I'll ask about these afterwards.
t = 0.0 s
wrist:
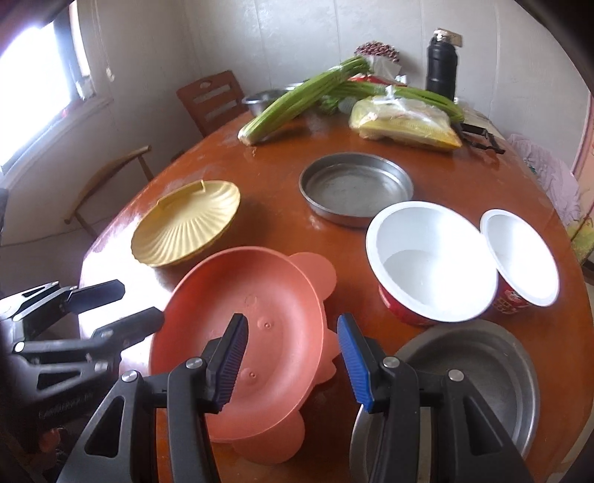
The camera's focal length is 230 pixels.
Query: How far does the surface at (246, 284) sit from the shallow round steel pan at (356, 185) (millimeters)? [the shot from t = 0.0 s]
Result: 189 millimetres.
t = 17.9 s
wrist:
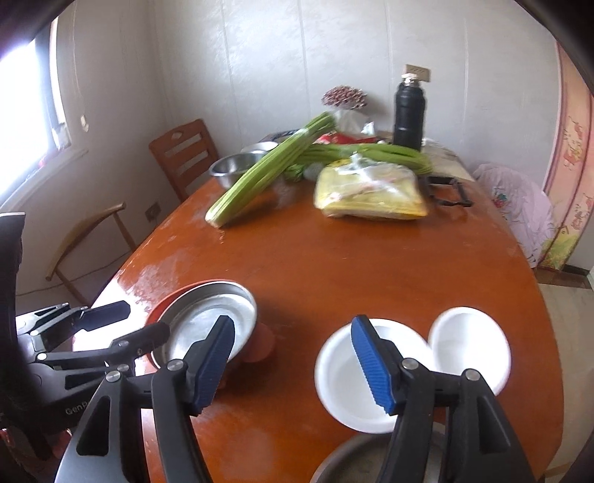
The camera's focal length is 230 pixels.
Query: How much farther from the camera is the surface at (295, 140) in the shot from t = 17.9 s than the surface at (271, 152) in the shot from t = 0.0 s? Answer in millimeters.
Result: 93 millimetres.
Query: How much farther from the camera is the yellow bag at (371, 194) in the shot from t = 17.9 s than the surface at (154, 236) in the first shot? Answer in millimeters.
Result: 123 millimetres.
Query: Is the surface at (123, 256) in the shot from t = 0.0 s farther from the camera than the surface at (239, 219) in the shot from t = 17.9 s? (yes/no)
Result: No.
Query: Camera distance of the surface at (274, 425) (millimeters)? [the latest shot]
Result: 186 millimetres.
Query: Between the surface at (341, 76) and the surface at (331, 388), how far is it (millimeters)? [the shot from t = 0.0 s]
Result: 585 millimetres.
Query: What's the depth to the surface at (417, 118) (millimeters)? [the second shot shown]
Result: 512 millimetres.
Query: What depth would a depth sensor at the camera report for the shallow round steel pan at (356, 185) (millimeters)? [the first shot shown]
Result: 279 millimetres.
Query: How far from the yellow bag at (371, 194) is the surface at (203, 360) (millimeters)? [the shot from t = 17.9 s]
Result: 388 millimetres.
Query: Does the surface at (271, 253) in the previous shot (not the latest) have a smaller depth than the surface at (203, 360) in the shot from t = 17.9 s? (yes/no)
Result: No.
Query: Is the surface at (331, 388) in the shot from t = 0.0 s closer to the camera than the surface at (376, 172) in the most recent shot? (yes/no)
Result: Yes.
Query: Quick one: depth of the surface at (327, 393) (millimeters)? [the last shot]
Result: 163 millimetres.
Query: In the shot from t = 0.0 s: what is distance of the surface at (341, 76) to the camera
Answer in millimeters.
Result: 398 millimetres.
